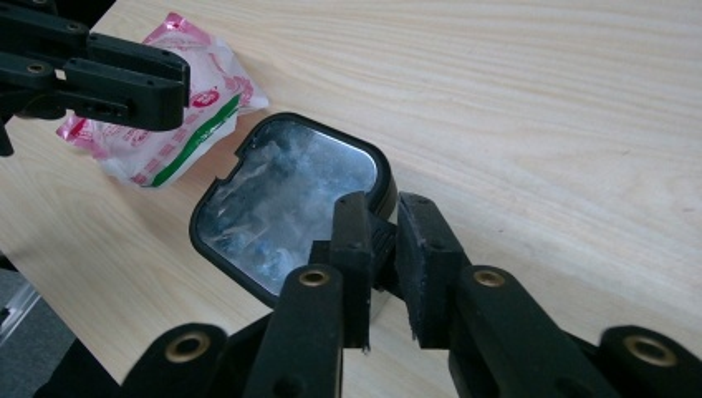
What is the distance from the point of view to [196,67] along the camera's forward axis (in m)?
0.267

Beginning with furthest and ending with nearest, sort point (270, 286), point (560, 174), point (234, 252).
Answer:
1. point (560, 174)
2. point (234, 252)
3. point (270, 286)

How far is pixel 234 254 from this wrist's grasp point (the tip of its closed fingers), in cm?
7.1

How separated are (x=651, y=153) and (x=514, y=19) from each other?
0.130 m

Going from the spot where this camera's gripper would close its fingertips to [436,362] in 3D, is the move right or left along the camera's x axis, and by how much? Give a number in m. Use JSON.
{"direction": "right", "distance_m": 0.035}

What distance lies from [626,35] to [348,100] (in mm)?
183

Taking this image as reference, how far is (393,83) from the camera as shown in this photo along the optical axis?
26.4 cm

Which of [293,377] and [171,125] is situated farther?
[171,125]

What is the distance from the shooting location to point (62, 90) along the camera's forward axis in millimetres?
139

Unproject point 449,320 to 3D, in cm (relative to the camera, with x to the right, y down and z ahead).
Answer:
(2.1, 2.6, 7.7)

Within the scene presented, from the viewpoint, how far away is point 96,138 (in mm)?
284

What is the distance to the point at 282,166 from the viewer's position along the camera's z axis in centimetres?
16.0

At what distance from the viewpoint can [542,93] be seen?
0.741ft

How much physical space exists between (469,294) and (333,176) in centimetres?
8.1

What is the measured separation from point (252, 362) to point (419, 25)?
28.0cm

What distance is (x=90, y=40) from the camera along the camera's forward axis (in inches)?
5.78

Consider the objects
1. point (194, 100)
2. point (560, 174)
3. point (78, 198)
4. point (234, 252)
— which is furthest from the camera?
point (78, 198)

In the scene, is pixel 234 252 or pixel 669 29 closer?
pixel 234 252

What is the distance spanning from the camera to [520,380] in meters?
0.047

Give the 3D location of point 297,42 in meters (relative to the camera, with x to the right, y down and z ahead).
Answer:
(-0.046, -0.136, 0.313)

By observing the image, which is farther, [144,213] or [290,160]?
[144,213]

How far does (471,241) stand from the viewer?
203mm

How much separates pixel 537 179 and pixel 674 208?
0.064 m

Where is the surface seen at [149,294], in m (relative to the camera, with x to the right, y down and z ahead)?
(-0.143, 0.068, 0.255)

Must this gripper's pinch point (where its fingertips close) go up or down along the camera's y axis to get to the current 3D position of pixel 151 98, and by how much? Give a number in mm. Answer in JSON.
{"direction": "up", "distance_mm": 47}

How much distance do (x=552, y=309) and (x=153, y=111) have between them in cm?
20.6

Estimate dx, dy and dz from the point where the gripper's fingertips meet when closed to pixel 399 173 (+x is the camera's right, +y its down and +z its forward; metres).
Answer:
(0.023, -0.023, 0.121)
